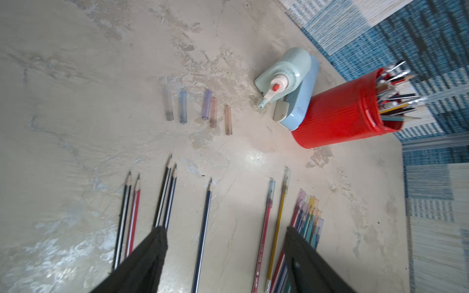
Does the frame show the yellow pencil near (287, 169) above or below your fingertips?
Above.
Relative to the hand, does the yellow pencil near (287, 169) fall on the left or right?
Right.
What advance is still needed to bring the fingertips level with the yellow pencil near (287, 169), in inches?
8.1 in.
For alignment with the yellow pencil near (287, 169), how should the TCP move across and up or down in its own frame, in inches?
Right 4.8 in, then down 4.1 in.
